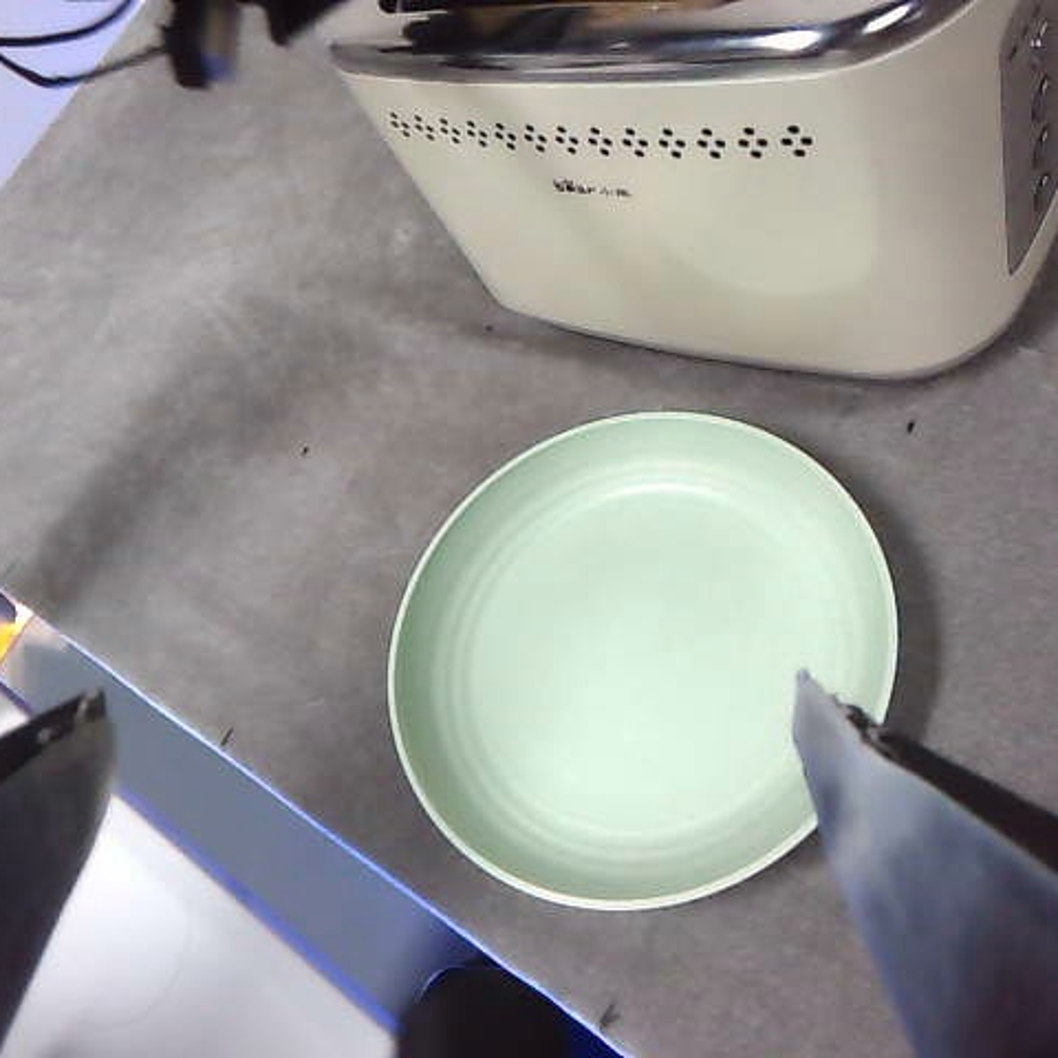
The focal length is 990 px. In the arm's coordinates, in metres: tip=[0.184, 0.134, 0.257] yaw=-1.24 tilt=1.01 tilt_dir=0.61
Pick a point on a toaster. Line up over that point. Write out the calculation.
Toaster: at (807, 186)
Spot straight below the gripper: (768, 996)
Error right in the image ~ 0.066 m
Error up in the image ~ 0.209 m
Image right, in the arm's axes = (cos(yaw), sin(yaw)) = (cos(-1.24), sin(-1.24)) = (0.325, -0.946)
Image up, in the arm's axes = (-sin(yaw), cos(yaw)) = (0.946, 0.325)
Move = error right * image right + error up * image up = 0.066 * (0.325, -0.946) + 0.209 * (0.946, 0.325) = (0.219, 0.005) m
Goal = tip + move = (0.184, 0.134) + (0.219, 0.005) = (0.403, 0.139) m
Length of the move = sqrt(0.219**2 + 0.005**2) = 0.219 m
Lined up before moving (within 0.02 m)? 0.219 >= 0.02, so no
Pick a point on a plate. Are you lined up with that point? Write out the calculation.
Plate: at (616, 611)
Spot straight below the gripper: (768, 996)
Error right in the image ~ -0.038 m
Error up in the image ~ 0.146 m
Image right, in the arm's axes = (cos(yaw), sin(yaw)) = (cos(-1.24), sin(-1.24)) = (0.325, -0.946)
Image up, in the arm's axes = (-sin(yaw), cos(yaw)) = (0.946, 0.325)
Move = error right * image right + error up * image up = -0.038 * (0.325, -0.946) + 0.146 * (0.946, 0.325) = (0.126, 0.083) m
Goal = tip + move = (0.184, 0.134) + (0.126, 0.083) = (0.310, 0.217) m
Length of the move = sqrt(0.126**2 + 0.083**2) = 0.151 m
Lined up (within 0.02 m)? 0.151 >= 0.02, so no
